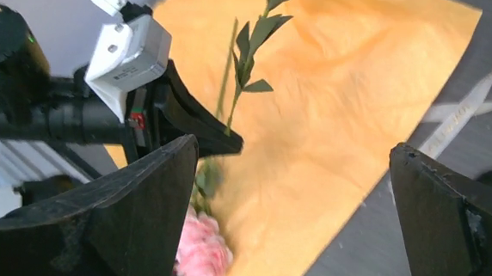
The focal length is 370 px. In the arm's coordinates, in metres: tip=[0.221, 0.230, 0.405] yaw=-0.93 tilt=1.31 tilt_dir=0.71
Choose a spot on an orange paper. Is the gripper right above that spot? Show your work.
Orange paper: at (356, 64)
Spot straight below the gripper: (369, 234)
Error right in the image ≈ 0.003 m
Error up in the image ≈ 0.225 m
Image right, in the arm's axes = (cos(yaw), sin(yaw)) = (cos(-0.93), sin(-0.93)) = (0.598, -0.802)
Image up, in the arm's axes = (-sin(yaw), cos(yaw)) = (0.802, 0.598)
Move = error right × image right + error up × image up = 0.003 × (0.598, -0.802) + 0.225 × (0.802, 0.598) = (0.182, 0.132) m
New position = tip + move = (0.221, 0.230) + (0.182, 0.132) = (0.403, 0.362) m
Distance to move = √(0.182² + 0.132²) = 0.225 m
Lined up (within 0.02 m)? 0.225 ≥ 0.02, so no
